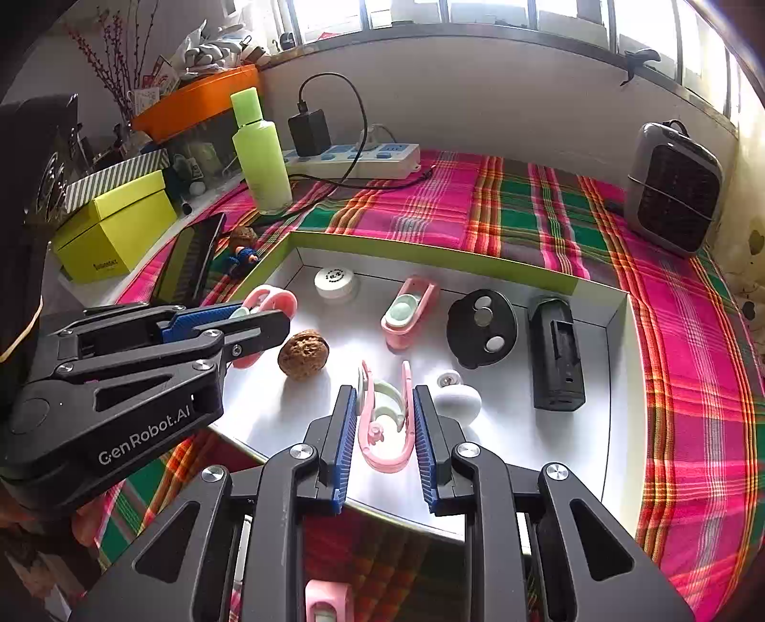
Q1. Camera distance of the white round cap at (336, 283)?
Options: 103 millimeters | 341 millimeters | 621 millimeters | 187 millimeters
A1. 187 millimeters

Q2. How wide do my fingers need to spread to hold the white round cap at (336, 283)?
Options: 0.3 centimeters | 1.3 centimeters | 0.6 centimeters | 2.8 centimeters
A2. 2.8 centimeters

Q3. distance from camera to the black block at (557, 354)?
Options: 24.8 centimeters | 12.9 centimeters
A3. 12.9 centimeters

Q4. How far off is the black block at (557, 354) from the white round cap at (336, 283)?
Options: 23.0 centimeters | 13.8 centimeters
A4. 13.8 centimeters

